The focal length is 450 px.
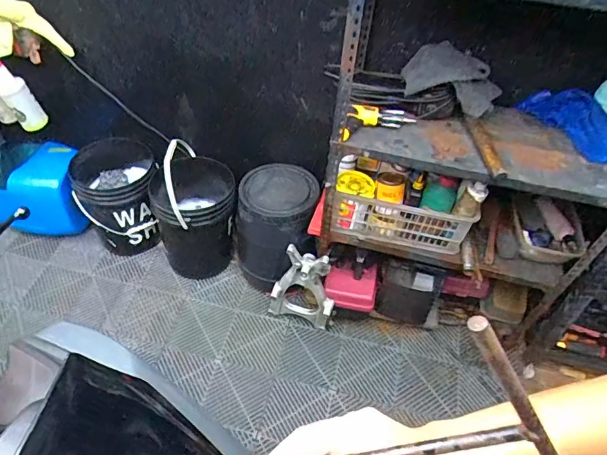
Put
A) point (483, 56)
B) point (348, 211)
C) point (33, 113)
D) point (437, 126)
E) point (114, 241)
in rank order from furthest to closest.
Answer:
1. point (114, 241)
2. point (33, 113)
3. point (348, 211)
4. point (437, 126)
5. point (483, 56)

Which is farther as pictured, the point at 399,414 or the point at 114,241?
the point at 114,241

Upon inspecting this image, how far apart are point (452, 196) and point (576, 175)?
275 mm

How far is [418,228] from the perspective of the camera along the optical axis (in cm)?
127.5

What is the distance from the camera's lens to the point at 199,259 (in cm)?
165.1

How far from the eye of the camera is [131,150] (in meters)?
1.651

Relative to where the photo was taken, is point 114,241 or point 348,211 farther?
point 114,241

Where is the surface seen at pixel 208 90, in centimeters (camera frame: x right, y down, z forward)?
(-30.9, -44.4, 144.5)

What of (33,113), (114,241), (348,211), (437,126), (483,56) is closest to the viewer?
(483,56)

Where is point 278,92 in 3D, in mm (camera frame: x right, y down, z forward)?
(-79, -411, 1370)

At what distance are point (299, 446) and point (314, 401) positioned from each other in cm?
116.6

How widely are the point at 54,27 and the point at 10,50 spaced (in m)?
0.145

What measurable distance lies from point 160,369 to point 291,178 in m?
0.763

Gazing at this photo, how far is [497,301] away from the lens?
150.7 centimetres

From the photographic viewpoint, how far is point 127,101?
150.4 cm

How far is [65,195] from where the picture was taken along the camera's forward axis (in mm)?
1610

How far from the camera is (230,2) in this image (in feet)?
3.998

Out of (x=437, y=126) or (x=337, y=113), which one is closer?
(x=337, y=113)

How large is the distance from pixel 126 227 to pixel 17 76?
1.932 ft

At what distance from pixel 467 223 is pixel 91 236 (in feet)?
4.571

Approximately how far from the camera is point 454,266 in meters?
1.333

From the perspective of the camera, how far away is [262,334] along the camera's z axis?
5.149 ft

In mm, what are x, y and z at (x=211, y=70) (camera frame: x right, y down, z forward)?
(-288, -489, 1385)
